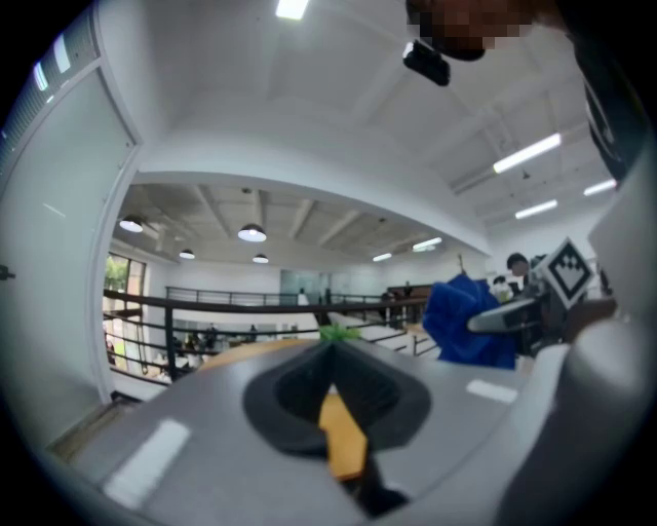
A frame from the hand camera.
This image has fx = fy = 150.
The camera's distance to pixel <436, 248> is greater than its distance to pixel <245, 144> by 4.40 m.
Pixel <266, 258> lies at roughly 5.36 m from the camera.
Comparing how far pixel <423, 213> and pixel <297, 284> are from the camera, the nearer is pixel <423, 213>.
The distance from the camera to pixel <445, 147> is 2.06 m.
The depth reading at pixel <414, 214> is 2.08 m.
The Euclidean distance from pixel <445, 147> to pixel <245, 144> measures 3.23 m.
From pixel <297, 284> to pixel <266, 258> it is 2.14 m.
